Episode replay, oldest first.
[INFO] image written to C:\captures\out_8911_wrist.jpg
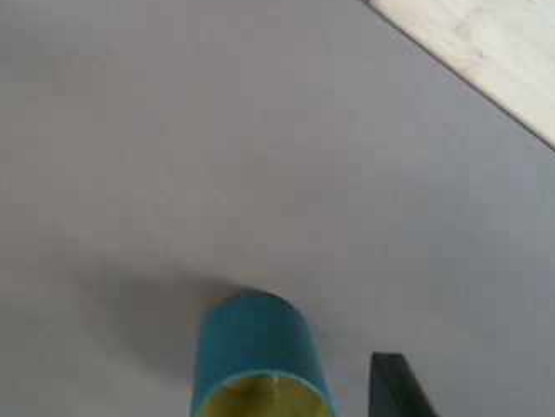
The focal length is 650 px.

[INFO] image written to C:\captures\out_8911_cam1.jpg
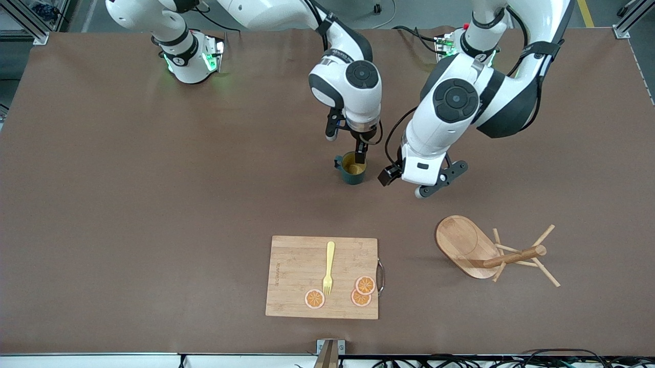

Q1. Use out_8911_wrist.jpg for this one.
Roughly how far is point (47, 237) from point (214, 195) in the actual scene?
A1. Approx. 11.1 centimeters.

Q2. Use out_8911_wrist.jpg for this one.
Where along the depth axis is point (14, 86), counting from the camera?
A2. Approx. 37.9 centimeters.

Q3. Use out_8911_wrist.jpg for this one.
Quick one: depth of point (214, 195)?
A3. Approx. 41.2 centimeters.

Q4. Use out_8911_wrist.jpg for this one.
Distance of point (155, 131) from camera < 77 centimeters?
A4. Yes.

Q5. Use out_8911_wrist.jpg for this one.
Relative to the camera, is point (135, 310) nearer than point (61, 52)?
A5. No.

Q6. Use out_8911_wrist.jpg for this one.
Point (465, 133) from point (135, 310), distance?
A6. Approx. 24.0 centimeters.

